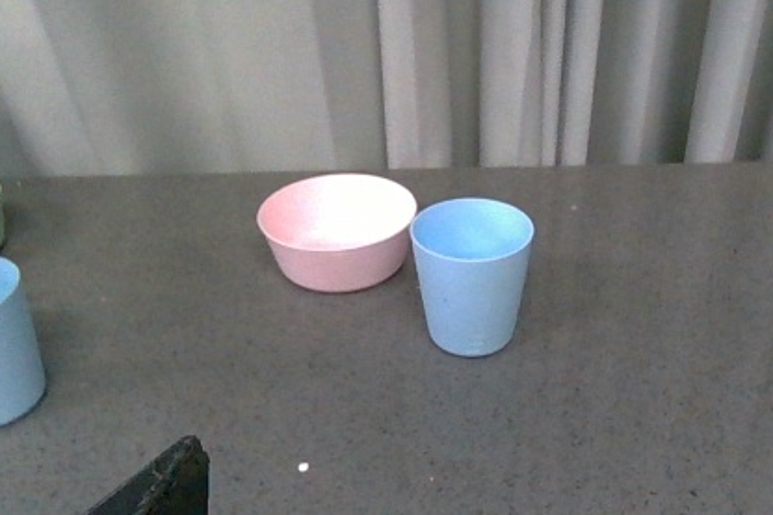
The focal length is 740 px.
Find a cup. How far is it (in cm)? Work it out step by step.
Pixel: (472, 242)
Edges: (471, 199), (471, 356)
Apparent size = 356 - 199 = 157 px
Actual size: about 10.3 cm
Depth = focal length * actual size / apparent size = 740 * 10.3 / 157 = 48.5 cm
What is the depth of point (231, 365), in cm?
48.0
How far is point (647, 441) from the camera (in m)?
0.422
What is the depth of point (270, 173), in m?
0.726
